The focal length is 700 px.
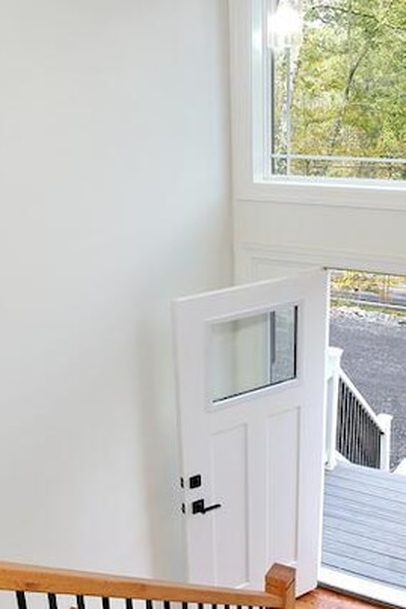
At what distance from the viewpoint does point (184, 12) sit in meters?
3.23

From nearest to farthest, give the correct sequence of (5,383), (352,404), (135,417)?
1. (5,383)
2. (135,417)
3. (352,404)

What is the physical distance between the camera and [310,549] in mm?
4130

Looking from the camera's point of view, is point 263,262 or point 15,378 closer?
point 15,378

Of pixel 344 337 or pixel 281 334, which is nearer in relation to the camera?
pixel 281 334

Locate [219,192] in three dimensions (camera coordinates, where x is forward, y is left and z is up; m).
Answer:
(3.70, -0.09, 0.57)

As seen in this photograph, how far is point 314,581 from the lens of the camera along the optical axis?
4.19 metres

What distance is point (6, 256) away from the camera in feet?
7.92

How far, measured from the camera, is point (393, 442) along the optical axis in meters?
6.26

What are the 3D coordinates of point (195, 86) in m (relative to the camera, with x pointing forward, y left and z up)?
(3.39, 0.03, 1.02)

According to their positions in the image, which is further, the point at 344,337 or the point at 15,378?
the point at 344,337

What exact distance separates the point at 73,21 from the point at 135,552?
2320 millimetres

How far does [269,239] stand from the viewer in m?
3.79

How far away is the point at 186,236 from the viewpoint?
3.44 m

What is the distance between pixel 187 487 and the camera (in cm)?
344

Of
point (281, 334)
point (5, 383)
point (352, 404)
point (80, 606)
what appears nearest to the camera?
point (80, 606)

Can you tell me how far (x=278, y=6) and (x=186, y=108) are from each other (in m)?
0.82

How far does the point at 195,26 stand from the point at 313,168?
3.02ft

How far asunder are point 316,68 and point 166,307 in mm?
1446

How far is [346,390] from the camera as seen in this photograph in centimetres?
620

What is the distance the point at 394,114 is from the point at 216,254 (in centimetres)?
113

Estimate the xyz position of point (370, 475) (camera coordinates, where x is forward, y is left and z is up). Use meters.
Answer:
(5.81, -1.43, -1.46)

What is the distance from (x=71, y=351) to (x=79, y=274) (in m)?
0.30
